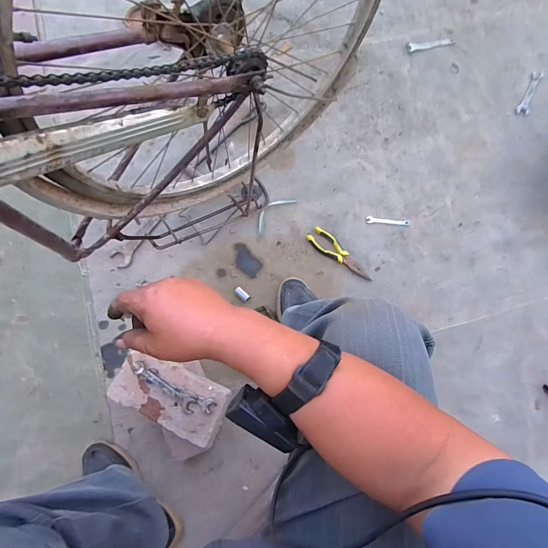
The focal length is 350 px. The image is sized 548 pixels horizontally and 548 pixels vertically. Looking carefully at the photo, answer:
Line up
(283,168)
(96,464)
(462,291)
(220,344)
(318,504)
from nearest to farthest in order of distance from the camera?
1. (220,344)
2. (318,504)
3. (96,464)
4. (462,291)
5. (283,168)

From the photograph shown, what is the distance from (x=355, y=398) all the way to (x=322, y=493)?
155mm

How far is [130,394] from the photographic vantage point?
2.331 ft

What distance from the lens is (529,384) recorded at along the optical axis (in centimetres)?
78.9

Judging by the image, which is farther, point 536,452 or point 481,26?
point 481,26

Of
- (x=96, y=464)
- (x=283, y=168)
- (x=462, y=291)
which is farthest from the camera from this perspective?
(x=283, y=168)

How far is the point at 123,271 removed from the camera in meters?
0.884

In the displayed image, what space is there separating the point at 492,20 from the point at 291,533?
4.589ft

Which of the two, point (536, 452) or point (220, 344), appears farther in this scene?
point (536, 452)

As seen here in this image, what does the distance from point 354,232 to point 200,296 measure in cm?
63.5

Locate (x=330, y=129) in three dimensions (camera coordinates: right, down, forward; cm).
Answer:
(15.7, -40.2, 96.5)

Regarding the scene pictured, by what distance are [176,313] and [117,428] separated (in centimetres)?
63.1

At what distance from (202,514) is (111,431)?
10.83 inches

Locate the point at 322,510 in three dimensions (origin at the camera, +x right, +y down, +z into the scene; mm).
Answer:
(51, 246, 362)

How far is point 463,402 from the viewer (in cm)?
78.1

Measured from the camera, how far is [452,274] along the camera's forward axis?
86.4cm

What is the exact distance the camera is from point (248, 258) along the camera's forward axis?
0.878 meters

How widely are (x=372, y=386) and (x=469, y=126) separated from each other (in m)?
0.927

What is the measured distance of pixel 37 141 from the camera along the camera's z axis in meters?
0.382

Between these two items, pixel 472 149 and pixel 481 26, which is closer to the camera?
pixel 472 149

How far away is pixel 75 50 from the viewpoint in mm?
413

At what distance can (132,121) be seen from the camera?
0.439 metres

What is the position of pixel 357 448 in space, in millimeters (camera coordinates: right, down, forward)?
(67, 139, 278)
